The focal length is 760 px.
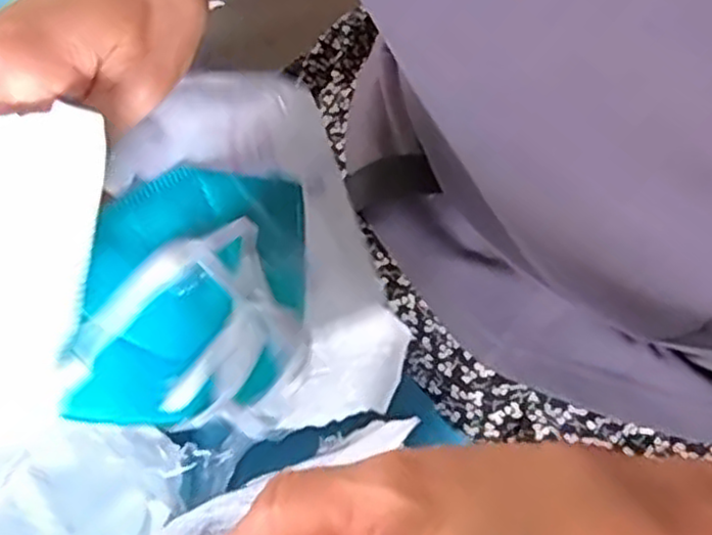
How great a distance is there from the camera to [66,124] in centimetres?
24.1

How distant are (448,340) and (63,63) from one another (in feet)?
0.759

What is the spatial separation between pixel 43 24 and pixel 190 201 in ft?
0.334

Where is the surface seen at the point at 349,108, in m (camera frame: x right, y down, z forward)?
(-0.005, -0.098, 0.447)

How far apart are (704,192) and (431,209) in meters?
0.187

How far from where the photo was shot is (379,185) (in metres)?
0.383

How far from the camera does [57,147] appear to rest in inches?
9.60

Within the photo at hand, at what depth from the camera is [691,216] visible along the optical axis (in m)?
0.205

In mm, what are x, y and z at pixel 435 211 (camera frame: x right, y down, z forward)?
(38, -30, 378)

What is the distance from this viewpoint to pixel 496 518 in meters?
0.173

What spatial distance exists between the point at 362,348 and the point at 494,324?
0.065 meters

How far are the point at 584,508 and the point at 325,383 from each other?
0.218m

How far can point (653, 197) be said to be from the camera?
0.211 meters

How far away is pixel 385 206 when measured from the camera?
0.383 m

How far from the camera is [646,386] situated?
362 mm

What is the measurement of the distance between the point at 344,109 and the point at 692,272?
0.900 feet

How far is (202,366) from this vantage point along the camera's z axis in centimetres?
32.3

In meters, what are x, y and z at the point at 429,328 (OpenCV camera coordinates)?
(0.036, 0.028, 0.395)
